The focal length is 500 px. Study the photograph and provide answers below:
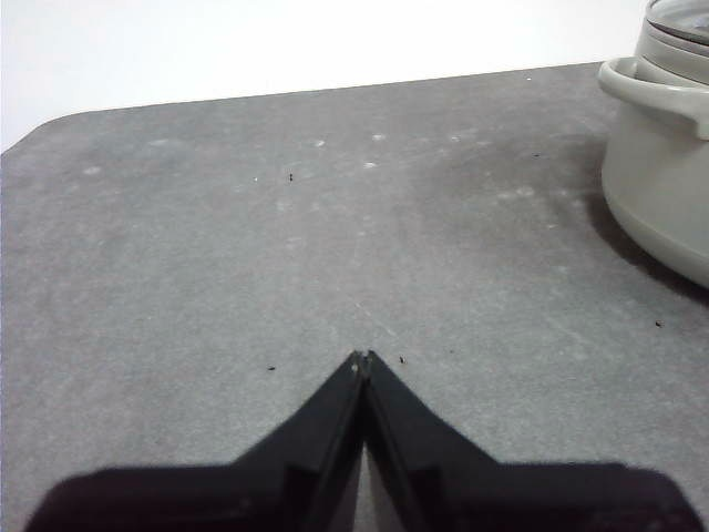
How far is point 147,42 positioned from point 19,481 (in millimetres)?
597

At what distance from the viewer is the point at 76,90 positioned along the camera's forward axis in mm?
691

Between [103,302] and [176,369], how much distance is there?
9.6 centimetres

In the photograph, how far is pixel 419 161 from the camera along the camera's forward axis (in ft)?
1.614

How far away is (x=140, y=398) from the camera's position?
27.4 centimetres

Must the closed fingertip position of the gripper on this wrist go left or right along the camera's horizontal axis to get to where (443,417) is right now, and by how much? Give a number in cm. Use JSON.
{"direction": "right", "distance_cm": 4.0}

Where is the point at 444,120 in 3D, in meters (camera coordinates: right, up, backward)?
(0.094, 0.168, -0.579)

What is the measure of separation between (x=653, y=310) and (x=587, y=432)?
0.105 m

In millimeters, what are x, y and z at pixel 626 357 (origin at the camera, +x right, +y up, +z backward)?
(142, -49, -272)

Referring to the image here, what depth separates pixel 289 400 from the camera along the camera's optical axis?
0.265m

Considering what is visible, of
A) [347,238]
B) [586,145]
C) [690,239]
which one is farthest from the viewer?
[586,145]

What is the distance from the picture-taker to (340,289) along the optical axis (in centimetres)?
33.7

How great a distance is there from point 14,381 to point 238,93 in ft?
1.729

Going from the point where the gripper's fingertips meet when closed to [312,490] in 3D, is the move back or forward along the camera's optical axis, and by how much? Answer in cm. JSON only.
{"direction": "back", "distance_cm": 6.3}

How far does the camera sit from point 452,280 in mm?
336

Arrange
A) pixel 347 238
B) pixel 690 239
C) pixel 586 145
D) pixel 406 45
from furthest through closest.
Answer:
pixel 406 45 → pixel 586 145 → pixel 347 238 → pixel 690 239

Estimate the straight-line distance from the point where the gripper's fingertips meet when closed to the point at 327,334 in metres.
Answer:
0.173

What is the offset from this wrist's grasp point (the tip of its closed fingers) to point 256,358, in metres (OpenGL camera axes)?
(-0.061, -0.026, -0.159)

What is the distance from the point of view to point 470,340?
29.1 centimetres

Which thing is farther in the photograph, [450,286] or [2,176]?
[2,176]

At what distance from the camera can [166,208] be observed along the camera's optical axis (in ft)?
1.472

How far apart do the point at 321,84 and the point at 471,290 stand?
1.627ft

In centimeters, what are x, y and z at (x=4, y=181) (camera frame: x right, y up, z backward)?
(-37.6, 9.0, -53.0)

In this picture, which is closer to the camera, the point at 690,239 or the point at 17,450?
the point at 17,450

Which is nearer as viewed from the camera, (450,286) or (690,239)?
(690,239)

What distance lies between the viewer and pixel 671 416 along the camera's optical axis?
0.241m

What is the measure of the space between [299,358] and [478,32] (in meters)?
0.589
